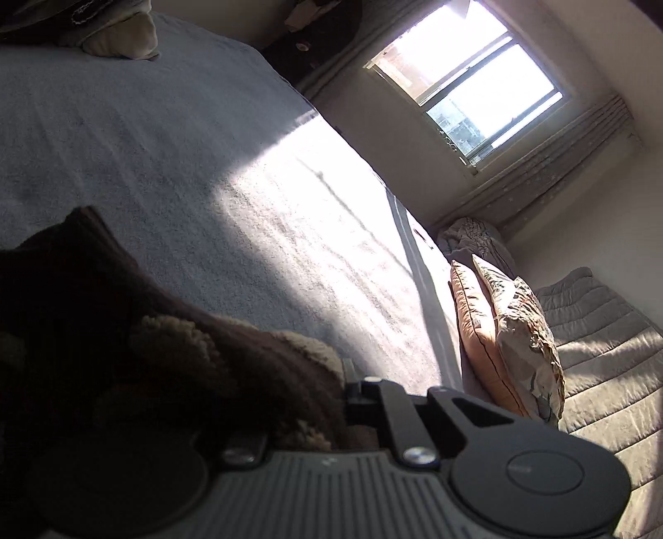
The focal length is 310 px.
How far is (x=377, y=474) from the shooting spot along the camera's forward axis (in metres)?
0.051

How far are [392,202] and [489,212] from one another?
1313mm

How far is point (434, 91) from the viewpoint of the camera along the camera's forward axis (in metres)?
2.048

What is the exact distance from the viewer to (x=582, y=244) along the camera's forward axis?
4.876 ft

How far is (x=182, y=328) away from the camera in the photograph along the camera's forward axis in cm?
7.6

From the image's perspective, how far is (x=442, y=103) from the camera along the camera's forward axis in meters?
2.093

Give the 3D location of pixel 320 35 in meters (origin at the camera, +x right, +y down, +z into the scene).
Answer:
(-0.075, -1.863, 1.674)

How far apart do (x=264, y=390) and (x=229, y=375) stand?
0.010m

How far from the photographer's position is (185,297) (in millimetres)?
243

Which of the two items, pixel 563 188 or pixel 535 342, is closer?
pixel 535 342

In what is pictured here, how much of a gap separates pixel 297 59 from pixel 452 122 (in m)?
1.338

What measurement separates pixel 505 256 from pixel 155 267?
1.932m

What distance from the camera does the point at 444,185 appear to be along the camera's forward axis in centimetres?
221.1

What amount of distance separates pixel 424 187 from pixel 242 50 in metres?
1.669

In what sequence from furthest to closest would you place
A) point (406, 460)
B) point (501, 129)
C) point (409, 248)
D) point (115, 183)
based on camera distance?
point (501, 129) > point (409, 248) > point (115, 183) > point (406, 460)

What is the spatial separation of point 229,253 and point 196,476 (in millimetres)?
297

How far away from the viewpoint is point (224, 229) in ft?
1.104

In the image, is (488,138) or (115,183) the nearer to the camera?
(115,183)

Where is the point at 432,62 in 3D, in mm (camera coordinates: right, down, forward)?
(840, -1886, 1934)

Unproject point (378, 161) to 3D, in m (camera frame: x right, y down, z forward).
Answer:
(0.382, -1.021, 2.271)

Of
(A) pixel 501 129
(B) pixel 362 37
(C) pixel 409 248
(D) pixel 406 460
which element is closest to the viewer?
(D) pixel 406 460

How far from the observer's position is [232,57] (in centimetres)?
94.1

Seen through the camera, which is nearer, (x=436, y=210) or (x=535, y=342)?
(x=535, y=342)
